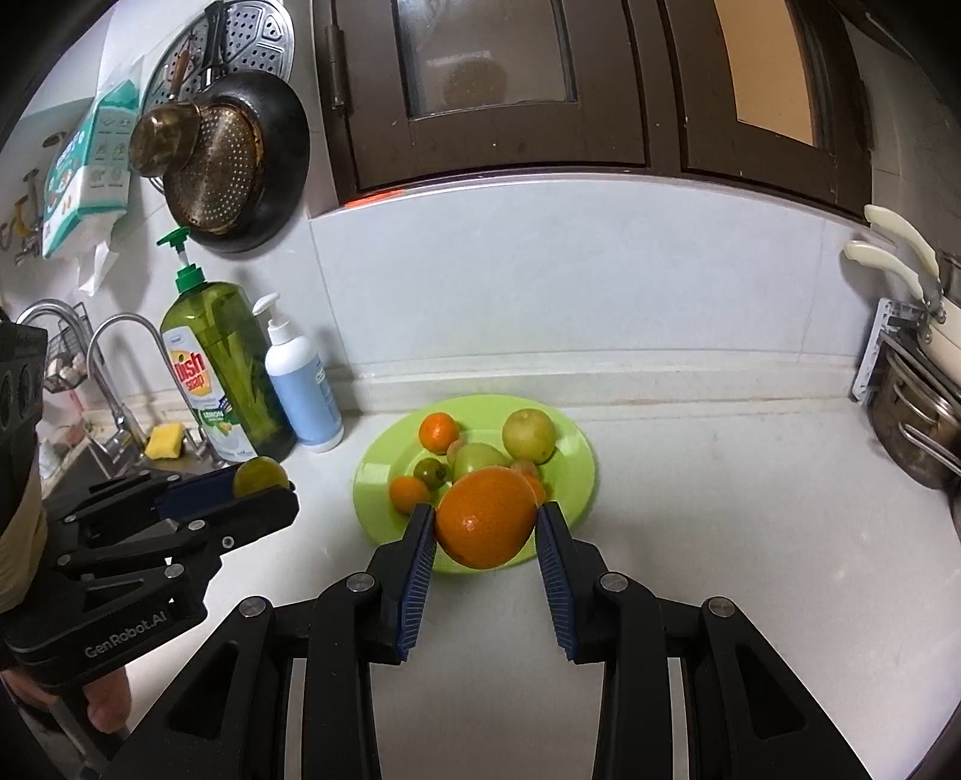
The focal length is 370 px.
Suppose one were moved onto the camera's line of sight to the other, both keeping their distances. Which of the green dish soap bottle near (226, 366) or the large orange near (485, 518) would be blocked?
the green dish soap bottle
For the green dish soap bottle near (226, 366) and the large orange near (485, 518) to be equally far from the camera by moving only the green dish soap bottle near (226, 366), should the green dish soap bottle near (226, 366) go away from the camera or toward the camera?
toward the camera
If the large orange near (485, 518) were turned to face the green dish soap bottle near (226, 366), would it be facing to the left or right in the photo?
left
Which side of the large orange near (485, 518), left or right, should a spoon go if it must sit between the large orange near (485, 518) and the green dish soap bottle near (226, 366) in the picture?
left
